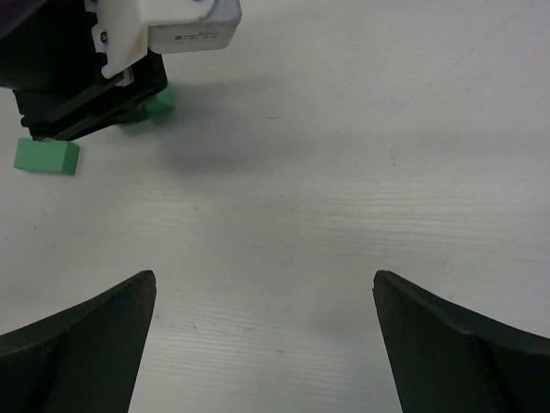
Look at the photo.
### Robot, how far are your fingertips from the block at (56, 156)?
Approx. 0.265 m.

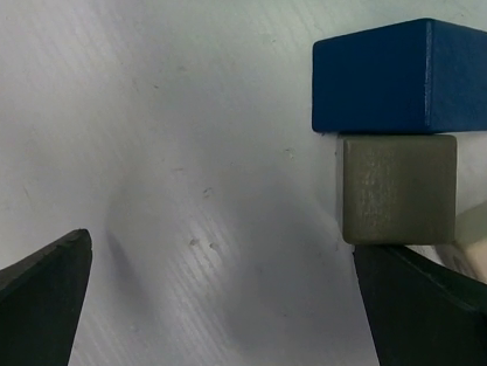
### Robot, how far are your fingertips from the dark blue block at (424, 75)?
Approx. 0.074 m.

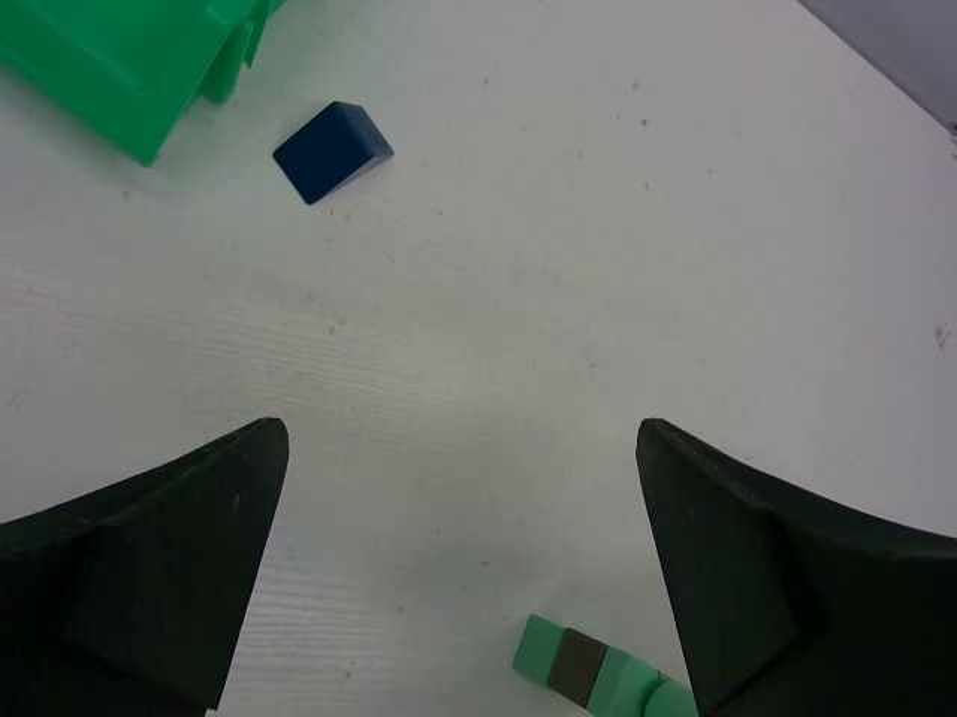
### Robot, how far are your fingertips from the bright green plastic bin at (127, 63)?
Approx. 0.183 m.

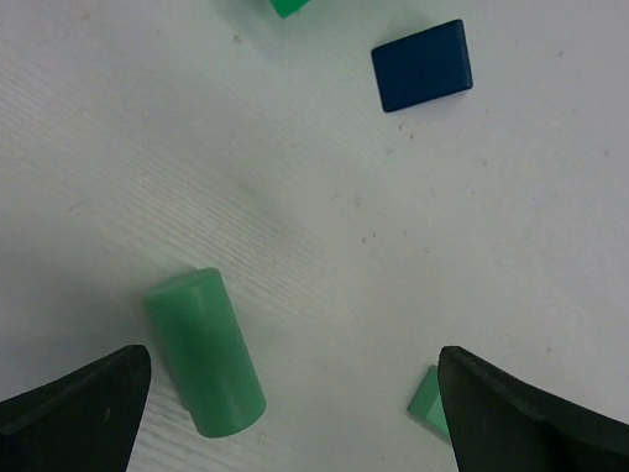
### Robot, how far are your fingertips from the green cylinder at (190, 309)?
Approx. 0.044 m.

